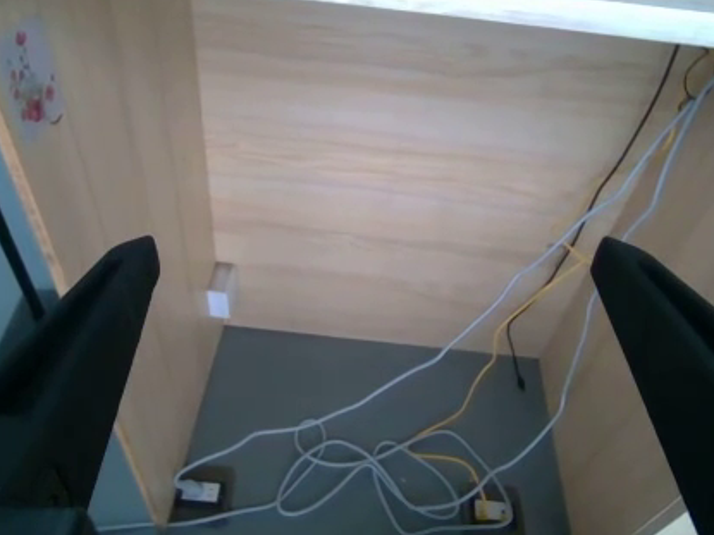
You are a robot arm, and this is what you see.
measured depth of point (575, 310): 113 centimetres
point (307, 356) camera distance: 123 centimetres
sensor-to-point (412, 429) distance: 115 centimetres
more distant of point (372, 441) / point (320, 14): point (372, 441)
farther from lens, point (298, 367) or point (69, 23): point (298, 367)
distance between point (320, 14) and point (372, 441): 77 centimetres
